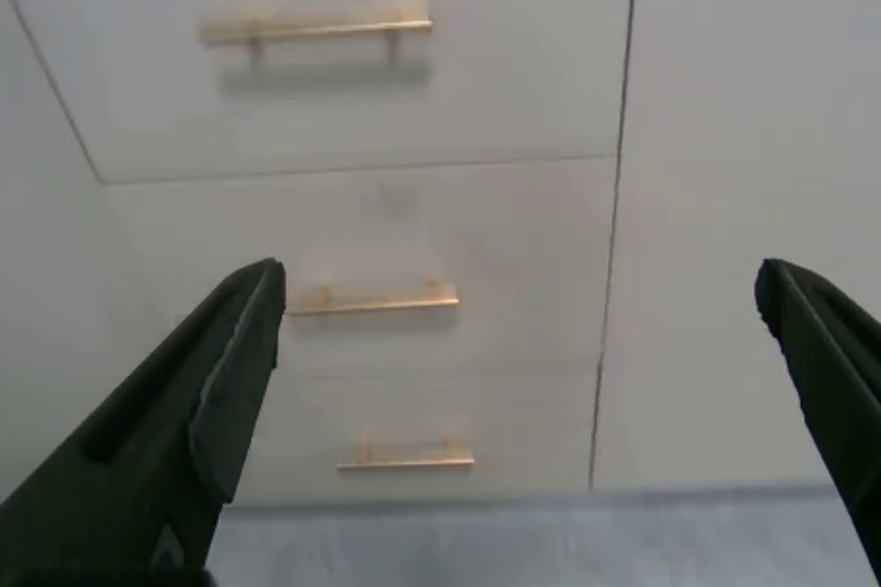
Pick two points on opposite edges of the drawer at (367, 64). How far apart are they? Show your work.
Actual span ≈ 37.1 cm
Edge pixels: (48, 64), (622, 64)
Span in the image = 622 − 48 = 574 px
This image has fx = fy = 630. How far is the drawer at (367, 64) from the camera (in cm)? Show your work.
Depth = focal length × actual span ÷ span in the image = 630 × 37.1 ÷ 574 = 40.7 cm
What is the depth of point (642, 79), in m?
0.41
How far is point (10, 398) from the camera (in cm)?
61.7
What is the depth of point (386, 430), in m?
0.62
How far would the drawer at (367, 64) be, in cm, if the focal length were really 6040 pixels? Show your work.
Depth = focal length × actual span ÷ span in the image = 6040 × 37.1 ÷ 574 = 390.4 cm
